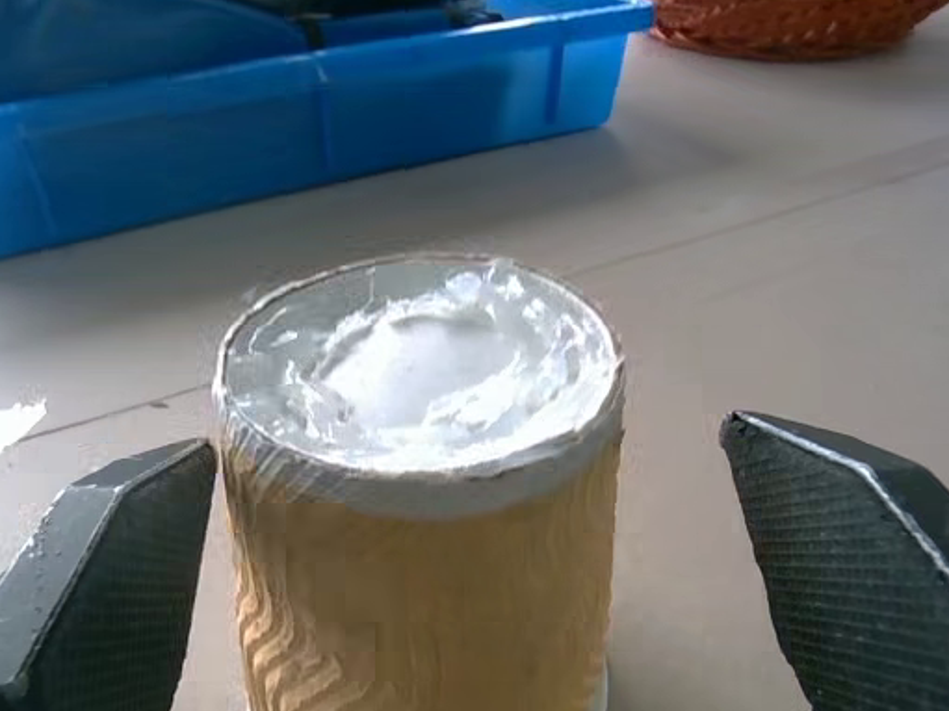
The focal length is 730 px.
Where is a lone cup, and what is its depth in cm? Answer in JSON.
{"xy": [422, 559], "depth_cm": 8.6}
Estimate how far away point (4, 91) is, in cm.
28.3
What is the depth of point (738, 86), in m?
0.44
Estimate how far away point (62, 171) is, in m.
0.29
